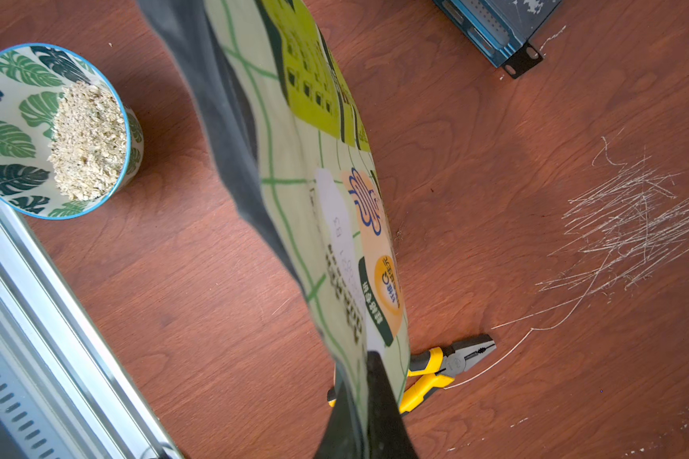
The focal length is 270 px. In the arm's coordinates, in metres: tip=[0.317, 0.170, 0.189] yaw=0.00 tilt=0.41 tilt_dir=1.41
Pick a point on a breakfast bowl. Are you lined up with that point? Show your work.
Breakfast bowl: at (67, 160)
Spot straight below the gripper: (357, 259)
Gap right in the image ≈ -0.238 m
Gap up in the image ≈ 0.085 m
Image right, in the arm's axes = (cos(yaw), sin(yaw)) = (cos(0.00), sin(0.00)) = (1.000, 0.000)
Image up, in the arm's axes = (-sin(yaw), cos(yaw)) = (0.000, 1.000)
Move = gap right × image right + gap up × image up = -0.238 × (1.000, 0.000) + 0.085 × (0.000, 1.000) = (-0.238, 0.085) m
Target = tip + move = (0.317, 0.170) + (-0.238, 0.085) = (0.079, 0.255) m
Distance to move = √((-0.238)² + 0.085²) = 0.253 m
Lined up (within 0.02 m)? 0.253 ≥ 0.02, so no
